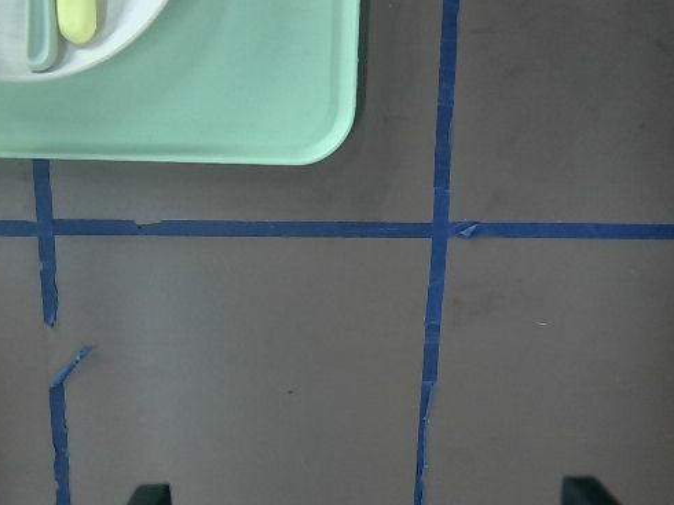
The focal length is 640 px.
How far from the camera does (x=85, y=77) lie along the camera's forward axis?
0.37 metres

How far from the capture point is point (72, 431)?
412mm

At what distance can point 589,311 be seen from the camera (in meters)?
0.43

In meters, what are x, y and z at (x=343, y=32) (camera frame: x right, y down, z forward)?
(0.003, -0.127, 0.371)

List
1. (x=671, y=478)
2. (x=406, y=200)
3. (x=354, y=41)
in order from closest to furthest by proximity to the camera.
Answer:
(x=354, y=41) < (x=406, y=200) < (x=671, y=478)

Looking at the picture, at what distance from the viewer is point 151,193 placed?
386mm

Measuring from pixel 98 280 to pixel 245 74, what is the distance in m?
0.15

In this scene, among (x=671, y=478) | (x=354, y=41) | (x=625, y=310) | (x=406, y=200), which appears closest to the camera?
(x=354, y=41)

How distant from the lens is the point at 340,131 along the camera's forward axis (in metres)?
0.38

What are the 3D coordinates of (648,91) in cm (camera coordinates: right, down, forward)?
(19.0, -9.8, 39.9)

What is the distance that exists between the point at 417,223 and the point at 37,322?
0.811 feet

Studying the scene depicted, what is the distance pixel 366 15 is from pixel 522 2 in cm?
9.2

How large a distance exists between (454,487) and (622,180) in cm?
23.3

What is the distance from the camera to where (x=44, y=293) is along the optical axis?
15.44 inches

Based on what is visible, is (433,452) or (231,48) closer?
(231,48)

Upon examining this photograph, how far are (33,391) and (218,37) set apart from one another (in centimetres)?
25.1

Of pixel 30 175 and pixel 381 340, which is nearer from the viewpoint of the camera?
pixel 30 175

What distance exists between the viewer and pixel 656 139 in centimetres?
40.6

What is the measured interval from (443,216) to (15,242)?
26.5cm

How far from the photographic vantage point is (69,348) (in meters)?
0.40

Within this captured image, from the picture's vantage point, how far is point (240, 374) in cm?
41.4

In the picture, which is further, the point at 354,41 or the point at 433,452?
the point at 433,452

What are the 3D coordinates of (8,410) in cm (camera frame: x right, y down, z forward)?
(-21.3, 10.3, 40.5)
